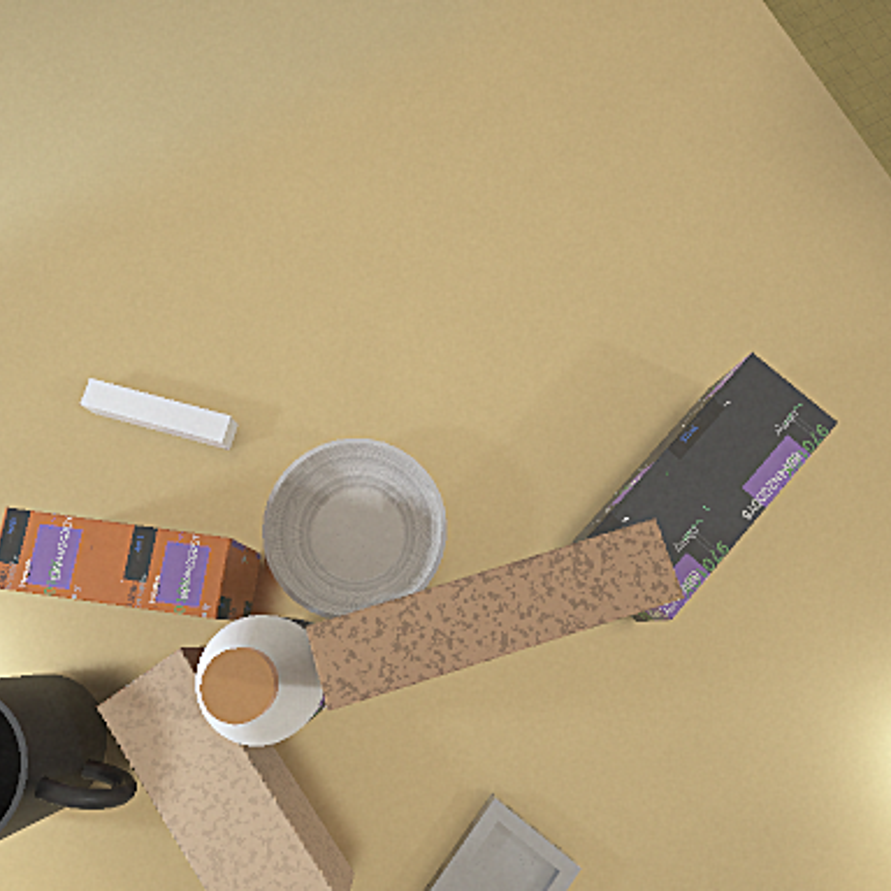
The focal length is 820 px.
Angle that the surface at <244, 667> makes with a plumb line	89°
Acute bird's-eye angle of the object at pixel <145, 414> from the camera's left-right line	15°
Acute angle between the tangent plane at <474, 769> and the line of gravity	90°
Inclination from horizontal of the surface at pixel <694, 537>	0°
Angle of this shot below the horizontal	77°
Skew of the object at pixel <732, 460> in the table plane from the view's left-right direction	47°
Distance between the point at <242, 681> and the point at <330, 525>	18 centimeters
